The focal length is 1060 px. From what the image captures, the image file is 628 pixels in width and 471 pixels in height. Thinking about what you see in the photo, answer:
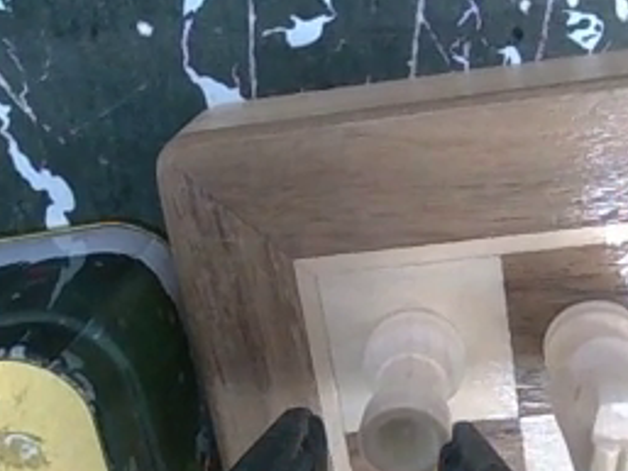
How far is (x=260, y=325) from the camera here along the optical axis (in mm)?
180

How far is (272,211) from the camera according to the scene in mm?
173

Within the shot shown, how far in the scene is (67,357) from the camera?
156 mm

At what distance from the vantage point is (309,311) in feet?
0.58

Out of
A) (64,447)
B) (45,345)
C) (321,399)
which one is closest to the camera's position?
(45,345)

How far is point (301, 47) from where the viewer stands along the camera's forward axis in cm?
18.9

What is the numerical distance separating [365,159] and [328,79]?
2.8 cm

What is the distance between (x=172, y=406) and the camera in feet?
0.57

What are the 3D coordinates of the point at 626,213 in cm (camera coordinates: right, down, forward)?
(5.0, -0.3, 16.4)

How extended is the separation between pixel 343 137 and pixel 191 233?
3.0 centimetres

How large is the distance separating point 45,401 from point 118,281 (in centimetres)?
4.8

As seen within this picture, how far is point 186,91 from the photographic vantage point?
194 mm

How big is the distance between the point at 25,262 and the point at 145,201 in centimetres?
2.5

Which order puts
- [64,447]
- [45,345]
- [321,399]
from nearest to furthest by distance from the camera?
[45,345]
[321,399]
[64,447]

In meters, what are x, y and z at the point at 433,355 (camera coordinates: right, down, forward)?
(0.019, 0.019, 0.167)

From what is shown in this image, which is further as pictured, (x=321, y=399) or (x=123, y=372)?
(x=321, y=399)

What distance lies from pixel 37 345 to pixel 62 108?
0.06 meters

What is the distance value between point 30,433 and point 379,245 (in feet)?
0.30

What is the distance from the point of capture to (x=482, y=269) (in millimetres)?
171

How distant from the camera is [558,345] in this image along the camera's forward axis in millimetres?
165

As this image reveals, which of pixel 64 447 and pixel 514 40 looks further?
pixel 64 447

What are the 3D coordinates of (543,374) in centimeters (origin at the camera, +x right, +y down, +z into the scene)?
(3.9, 2.4, 17.6)

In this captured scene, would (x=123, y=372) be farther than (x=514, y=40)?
No
